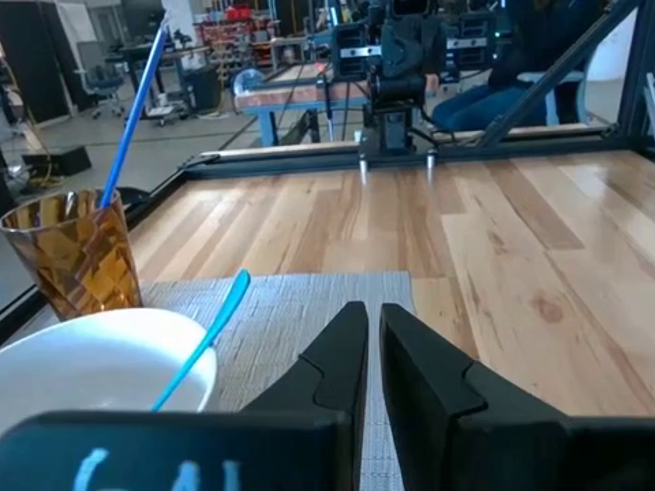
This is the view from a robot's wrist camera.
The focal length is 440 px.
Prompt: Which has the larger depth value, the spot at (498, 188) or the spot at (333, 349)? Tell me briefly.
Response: I'd go with the spot at (498, 188).

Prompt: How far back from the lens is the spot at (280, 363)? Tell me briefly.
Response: Roughly 0.341 meters.

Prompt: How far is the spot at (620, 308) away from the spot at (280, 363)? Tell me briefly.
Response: The distance is about 0.278 meters.

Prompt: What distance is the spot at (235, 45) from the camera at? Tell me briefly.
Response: About 4.729 meters.

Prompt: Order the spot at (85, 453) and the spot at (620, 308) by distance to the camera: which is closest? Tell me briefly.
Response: the spot at (85, 453)

